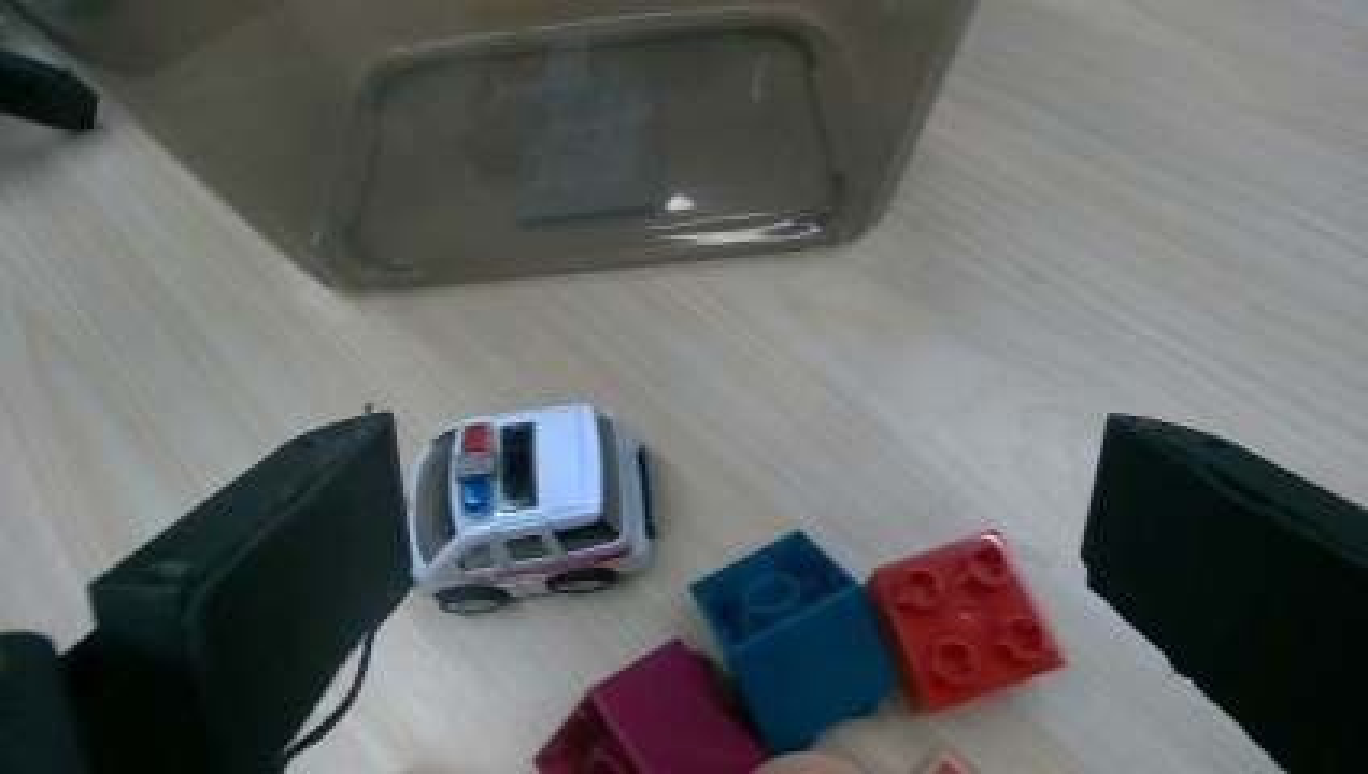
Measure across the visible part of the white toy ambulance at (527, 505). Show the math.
Real span ~ 4.4 cm
Opposite edges: (513, 415), (541, 590)
Span in pixels = sqrt((541 - 513)**2 + (590 - 415)**2) = 177 px
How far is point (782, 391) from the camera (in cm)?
20.5
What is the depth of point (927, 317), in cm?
21.4
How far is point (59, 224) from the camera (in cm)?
25.5
